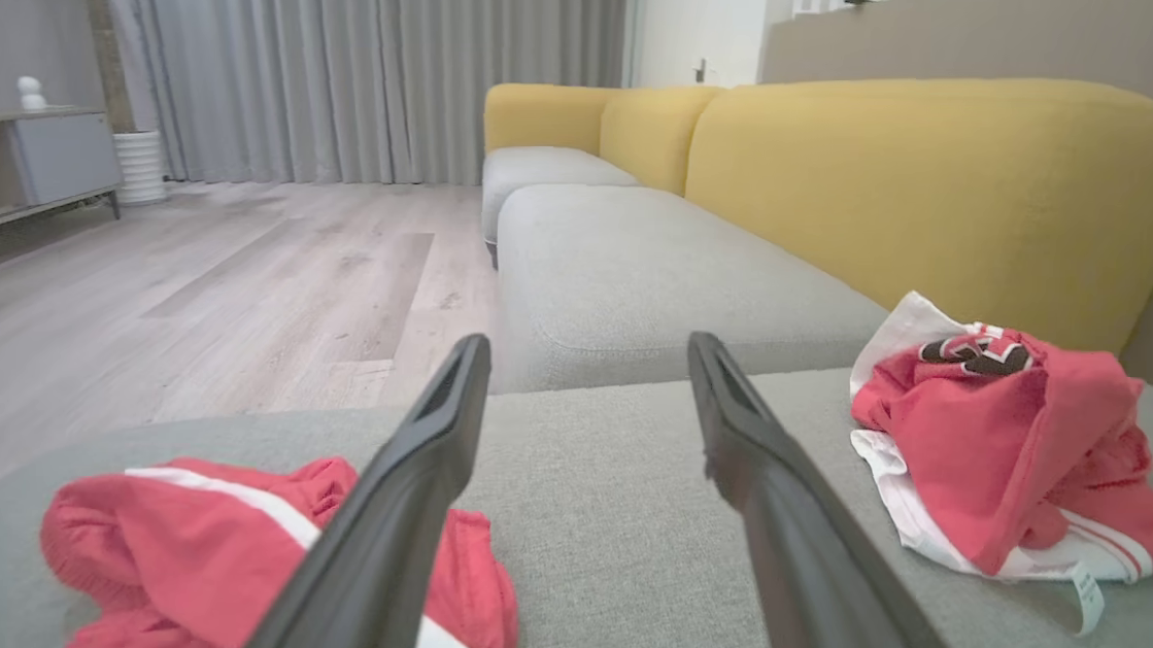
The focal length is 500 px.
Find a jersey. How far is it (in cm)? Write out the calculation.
Position in the image: (1008, 442)
Endpoints: (967, 573), (1077, 351)
Apparent size = √((1077 - 967)² + (573 - 351)²) = 248 px
Physical size ≈ 13.2 cm
Depth = focal length · physical size / apparent size = 500 · 13.2 / 248 = 26.6 cm
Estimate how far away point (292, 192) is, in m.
2.962
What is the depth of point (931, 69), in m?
1.083
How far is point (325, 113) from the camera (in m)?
3.180
